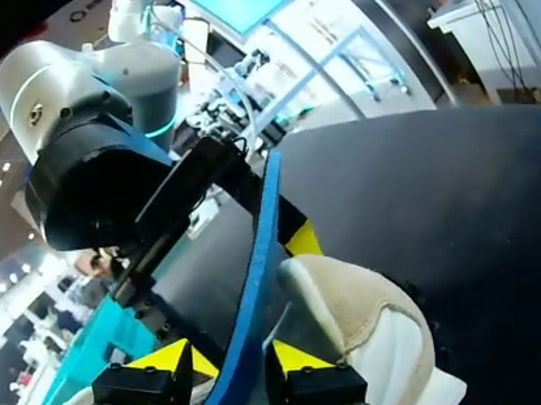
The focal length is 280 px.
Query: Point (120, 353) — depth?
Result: 0.39 metres
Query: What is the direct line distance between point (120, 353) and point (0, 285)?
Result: 6.30 metres
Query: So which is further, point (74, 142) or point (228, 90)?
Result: Point (228, 90)
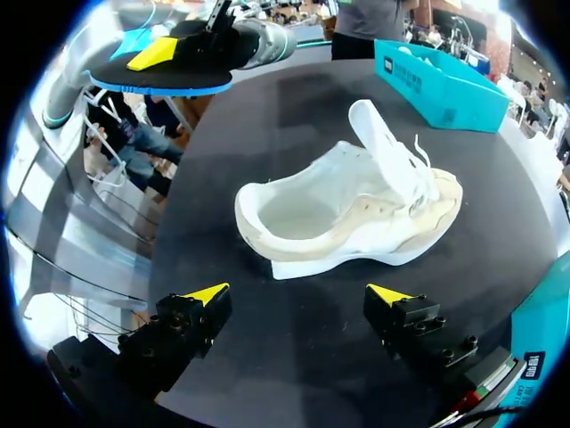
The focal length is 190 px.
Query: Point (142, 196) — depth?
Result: 0.90 metres
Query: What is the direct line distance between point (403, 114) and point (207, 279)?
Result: 0.52 metres
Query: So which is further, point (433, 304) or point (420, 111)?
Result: Point (420, 111)
